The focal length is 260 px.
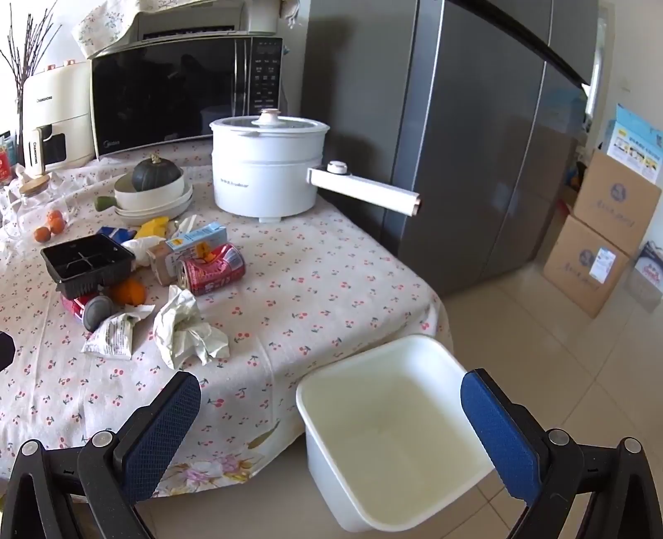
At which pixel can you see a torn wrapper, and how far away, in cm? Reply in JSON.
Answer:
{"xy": [111, 331], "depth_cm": 27.3}

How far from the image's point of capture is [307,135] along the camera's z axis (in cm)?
48.2

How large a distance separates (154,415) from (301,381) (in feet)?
0.890

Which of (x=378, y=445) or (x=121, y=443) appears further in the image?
(x=378, y=445)

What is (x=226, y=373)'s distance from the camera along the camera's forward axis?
0.271m

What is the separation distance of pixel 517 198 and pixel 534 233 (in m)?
0.348

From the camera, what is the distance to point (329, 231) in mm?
534

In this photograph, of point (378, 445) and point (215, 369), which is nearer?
point (215, 369)

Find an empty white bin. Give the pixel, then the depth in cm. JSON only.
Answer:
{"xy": [394, 427], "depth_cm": 51.3}

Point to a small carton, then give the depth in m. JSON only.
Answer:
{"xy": [194, 245], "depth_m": 0.378}

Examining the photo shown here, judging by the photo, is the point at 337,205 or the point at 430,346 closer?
the point at 430,346

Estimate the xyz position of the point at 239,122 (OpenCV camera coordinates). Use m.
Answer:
(-0.187, -0.320, 0.532)

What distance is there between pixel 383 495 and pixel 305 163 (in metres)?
0.607

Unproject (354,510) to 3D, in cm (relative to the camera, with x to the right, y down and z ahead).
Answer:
(2.4, 23.2, 23.1)

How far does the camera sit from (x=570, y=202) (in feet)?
3.385

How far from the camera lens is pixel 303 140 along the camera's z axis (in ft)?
1.579

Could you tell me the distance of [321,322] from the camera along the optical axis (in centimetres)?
34.6

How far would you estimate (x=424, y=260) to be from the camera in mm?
715

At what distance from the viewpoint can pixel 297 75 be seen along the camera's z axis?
805mm

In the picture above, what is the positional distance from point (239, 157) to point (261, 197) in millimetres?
85

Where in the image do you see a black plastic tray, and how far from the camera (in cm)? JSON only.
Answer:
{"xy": [86, 258], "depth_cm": 29.9}

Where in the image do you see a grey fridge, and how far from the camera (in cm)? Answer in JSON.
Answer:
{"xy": [476, 124], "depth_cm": 54.4}
